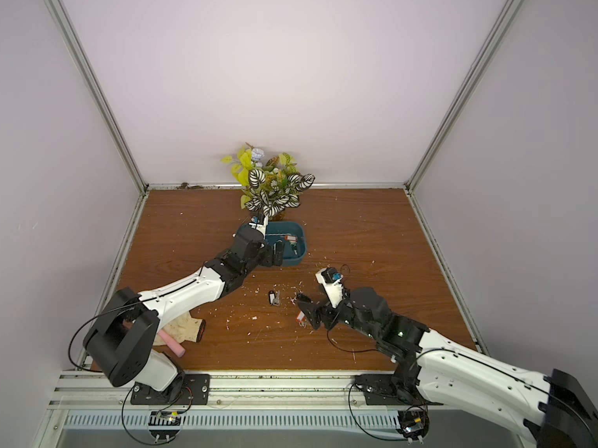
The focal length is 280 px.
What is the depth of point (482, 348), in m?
0.865
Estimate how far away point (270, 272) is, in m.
0.980
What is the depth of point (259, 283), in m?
0.949
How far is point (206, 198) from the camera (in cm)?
126.6
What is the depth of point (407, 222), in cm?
113.5
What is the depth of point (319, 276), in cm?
70.2
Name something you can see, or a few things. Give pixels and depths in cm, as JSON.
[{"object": "black tag key", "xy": [274, 298], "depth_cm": 91.4}]
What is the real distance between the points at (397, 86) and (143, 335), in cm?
104.1
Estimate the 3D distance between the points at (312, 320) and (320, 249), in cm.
38.0
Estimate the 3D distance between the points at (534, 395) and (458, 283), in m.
0.629
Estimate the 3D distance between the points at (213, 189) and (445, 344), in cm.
99.0
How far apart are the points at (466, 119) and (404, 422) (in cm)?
92.6
